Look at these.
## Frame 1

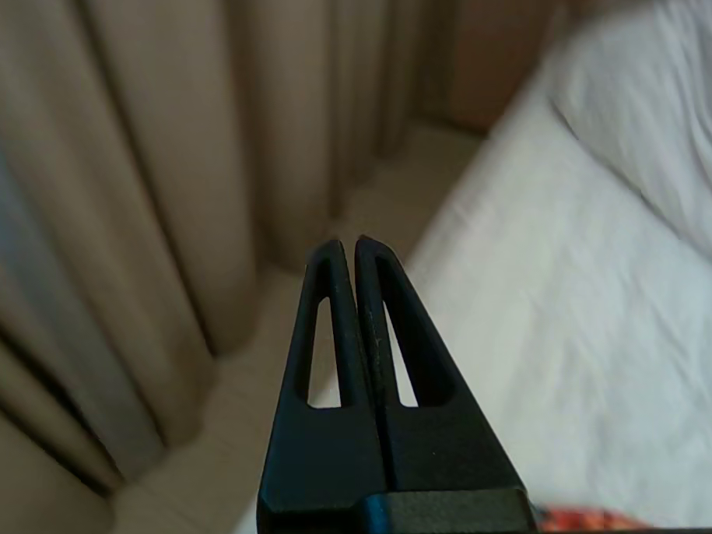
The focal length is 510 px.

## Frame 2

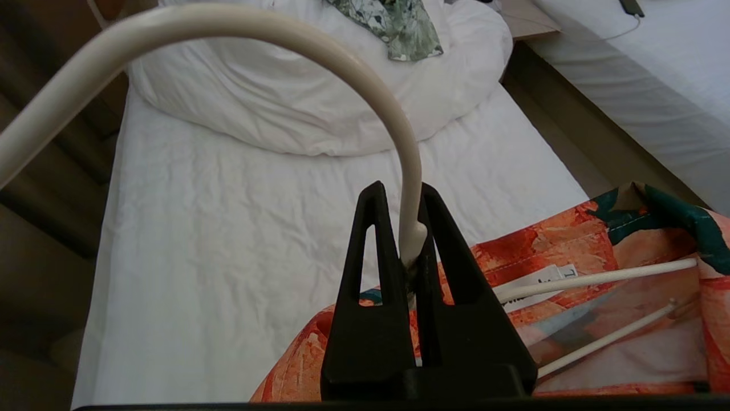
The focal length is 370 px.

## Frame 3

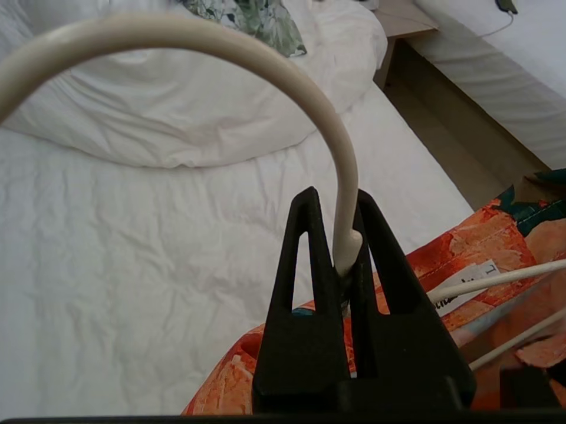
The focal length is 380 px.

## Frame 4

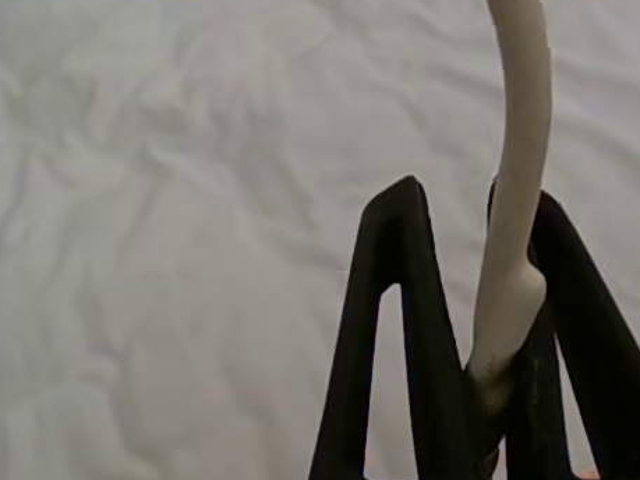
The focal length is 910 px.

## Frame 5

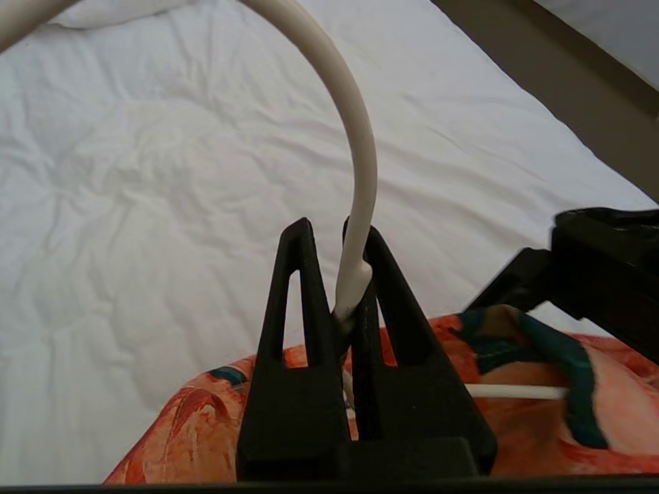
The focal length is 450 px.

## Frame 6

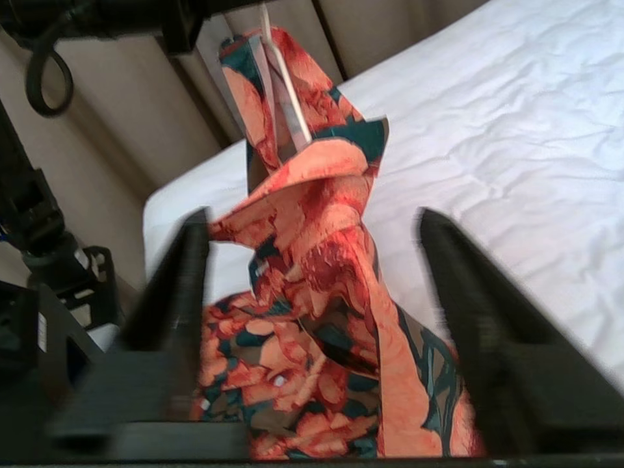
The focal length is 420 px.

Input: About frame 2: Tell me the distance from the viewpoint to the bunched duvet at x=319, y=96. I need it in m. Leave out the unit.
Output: 0.91
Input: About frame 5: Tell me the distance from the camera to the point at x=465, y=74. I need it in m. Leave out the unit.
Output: 0.72
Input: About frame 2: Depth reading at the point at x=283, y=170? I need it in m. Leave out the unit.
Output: 0.98
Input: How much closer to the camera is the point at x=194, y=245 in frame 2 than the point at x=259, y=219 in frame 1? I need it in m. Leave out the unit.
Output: 0.51
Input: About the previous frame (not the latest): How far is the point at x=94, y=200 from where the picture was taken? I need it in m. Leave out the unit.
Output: 0.54
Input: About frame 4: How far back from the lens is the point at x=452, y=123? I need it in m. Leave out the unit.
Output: 0.62
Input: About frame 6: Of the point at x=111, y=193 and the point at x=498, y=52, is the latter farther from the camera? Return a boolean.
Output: False
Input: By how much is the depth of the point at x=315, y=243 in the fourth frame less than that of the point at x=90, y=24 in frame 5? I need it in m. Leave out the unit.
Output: 0.12
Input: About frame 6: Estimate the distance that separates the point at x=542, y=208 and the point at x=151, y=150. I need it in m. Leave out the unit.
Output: 1.04
